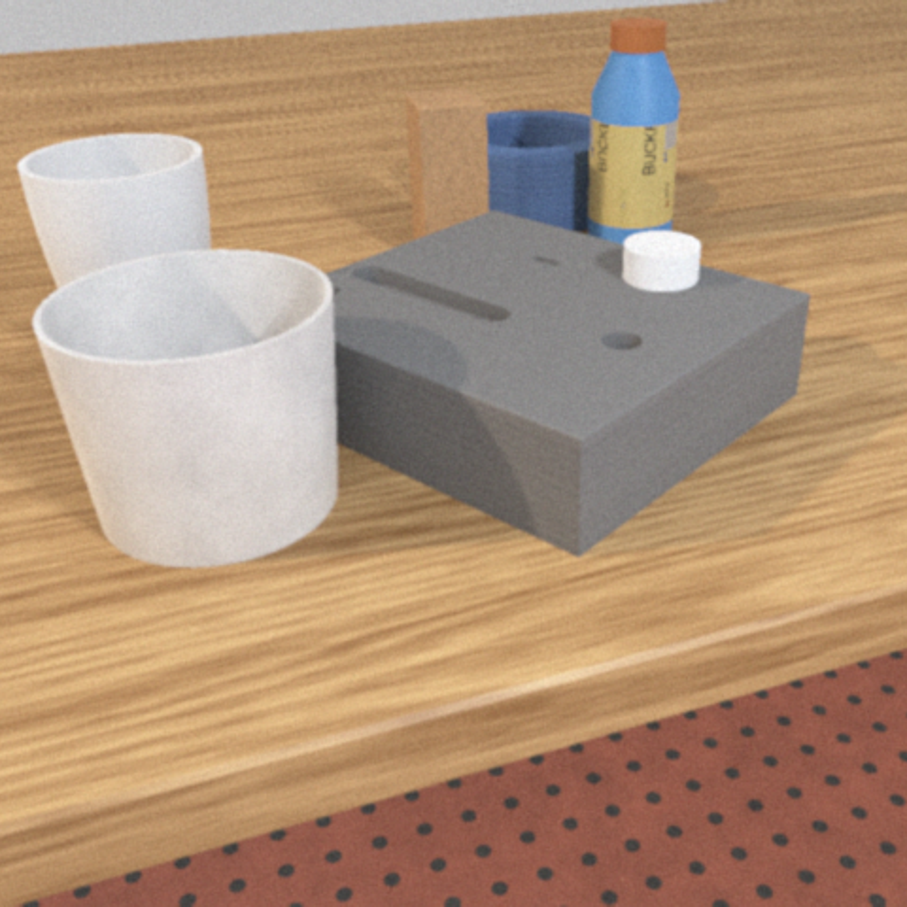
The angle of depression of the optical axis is 31°.
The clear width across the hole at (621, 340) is 1.6 centimetres.
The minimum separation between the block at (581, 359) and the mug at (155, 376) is 0.9 centimetres.
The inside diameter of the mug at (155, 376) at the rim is 9.3 centimetres.
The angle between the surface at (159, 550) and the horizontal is 86°.
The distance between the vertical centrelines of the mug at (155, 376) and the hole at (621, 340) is 15.4 centimetres.
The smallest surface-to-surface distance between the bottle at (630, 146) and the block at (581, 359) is 9.1 centimetres.
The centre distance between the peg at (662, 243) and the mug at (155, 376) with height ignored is 19.8 centimetres.
